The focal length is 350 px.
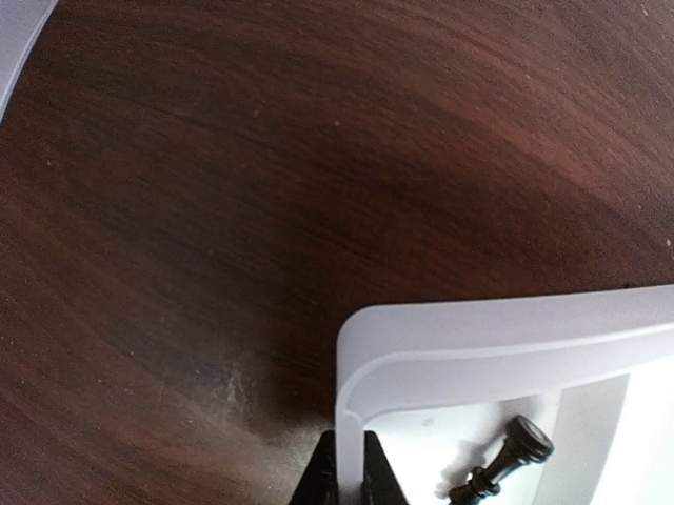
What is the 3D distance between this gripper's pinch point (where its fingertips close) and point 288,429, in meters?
0.025

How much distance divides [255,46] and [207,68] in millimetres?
16

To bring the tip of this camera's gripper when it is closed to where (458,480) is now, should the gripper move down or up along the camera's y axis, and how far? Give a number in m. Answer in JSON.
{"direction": "down", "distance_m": 0.024}

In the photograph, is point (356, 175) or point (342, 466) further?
point (356, 175)

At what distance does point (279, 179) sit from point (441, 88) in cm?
5.7

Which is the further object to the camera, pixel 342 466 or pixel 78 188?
pixel 78 188

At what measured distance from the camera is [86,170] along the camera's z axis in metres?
0.095

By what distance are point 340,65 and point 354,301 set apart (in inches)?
2.81

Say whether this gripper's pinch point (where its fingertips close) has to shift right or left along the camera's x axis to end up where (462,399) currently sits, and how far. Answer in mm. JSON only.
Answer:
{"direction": "right", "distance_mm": 32}

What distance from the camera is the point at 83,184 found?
0.095 meters

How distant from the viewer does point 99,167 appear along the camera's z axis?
0.312 feet

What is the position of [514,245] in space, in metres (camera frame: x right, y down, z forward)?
(0.053, -0.006, 0.104)

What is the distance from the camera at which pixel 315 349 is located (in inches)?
4.12

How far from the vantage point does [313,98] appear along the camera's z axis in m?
0.097

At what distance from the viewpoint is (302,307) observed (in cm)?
10.3

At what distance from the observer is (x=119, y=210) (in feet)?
0.319

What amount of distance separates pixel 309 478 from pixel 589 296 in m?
0.108

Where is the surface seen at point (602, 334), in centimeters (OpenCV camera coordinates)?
(8.1, 2.2, 9.0)

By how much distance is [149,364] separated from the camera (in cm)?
10.3

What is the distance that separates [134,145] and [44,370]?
0.316 feet

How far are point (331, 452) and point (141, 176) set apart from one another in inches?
3.82

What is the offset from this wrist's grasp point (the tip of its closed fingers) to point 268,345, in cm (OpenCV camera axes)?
(-2.5, -2.8, 1.1)

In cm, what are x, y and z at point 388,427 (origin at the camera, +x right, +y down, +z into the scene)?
(1.3, 5.0, 10.0)

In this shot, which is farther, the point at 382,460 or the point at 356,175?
the point at 356,175

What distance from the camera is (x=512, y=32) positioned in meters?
0.096
